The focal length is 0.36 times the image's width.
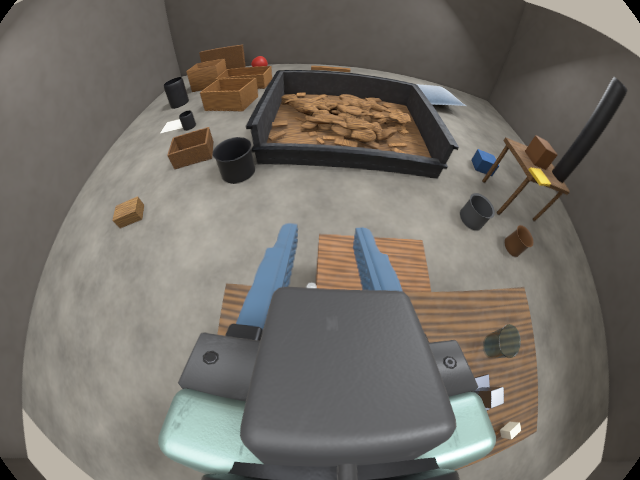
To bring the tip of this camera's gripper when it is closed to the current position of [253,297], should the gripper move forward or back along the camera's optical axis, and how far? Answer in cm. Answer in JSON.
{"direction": "back", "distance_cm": 7.7}

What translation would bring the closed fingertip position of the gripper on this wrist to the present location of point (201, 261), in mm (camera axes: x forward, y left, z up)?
(1317, 835, -154)

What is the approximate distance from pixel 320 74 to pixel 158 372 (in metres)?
3.260

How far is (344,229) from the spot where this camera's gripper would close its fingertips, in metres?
1.512

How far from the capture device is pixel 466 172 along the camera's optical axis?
2.131 m

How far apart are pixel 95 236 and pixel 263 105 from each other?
2.068 meters

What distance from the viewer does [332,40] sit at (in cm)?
313.1

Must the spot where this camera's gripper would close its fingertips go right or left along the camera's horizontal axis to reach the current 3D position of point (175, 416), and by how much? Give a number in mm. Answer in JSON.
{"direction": "left", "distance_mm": 37}

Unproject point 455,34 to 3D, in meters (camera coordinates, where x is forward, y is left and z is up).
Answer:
(2.594, -2.525, 3.830)

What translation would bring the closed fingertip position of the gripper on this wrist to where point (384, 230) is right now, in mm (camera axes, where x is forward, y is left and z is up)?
(1513, -474, 67)

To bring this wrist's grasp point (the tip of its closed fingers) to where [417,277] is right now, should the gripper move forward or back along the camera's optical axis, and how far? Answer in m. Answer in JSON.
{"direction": "forward", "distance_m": 0.879}

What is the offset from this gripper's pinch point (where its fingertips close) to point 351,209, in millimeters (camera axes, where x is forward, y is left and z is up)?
(1597, -237, 231)

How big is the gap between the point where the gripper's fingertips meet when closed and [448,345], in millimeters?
120

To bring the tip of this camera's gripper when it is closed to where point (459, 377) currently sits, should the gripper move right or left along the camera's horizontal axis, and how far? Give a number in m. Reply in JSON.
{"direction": "right", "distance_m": 0.034}

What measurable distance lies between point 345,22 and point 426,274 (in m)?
4.336

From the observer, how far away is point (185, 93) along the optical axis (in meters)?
2.622

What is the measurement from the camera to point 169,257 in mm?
1483

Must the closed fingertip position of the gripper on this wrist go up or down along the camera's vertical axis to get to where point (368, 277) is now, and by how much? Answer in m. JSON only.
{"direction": "down", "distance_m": 0.022}

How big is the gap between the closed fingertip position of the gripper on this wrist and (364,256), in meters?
0.046

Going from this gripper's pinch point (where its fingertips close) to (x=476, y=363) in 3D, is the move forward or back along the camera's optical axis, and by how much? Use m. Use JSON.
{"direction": "forward", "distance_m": 0.367}
